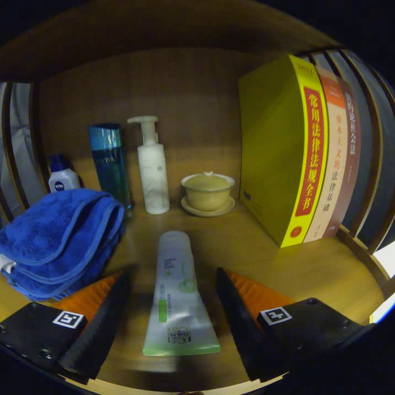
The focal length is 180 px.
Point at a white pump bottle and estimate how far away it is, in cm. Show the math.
Location: (152, 167)
Edges: (138, 167), (165, 161)
Apparent size = sqrt((165 - 138)**2 + (167 - 161)**2) = 28 px
Actual size ~ 4.4 cm
Depth = focal length * actual size / apparent size = 180 * 4.4 / 28 = 28.3 cm
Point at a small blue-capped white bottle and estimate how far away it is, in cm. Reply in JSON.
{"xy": [62, 176], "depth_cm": 28.5}
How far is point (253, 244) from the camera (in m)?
0.223
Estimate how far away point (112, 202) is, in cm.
21.1
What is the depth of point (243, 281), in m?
0.116
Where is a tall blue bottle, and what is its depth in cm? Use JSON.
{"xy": [110, 162], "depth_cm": 26.7}
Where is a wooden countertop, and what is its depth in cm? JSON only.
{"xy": [255, 246], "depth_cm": 21.7}
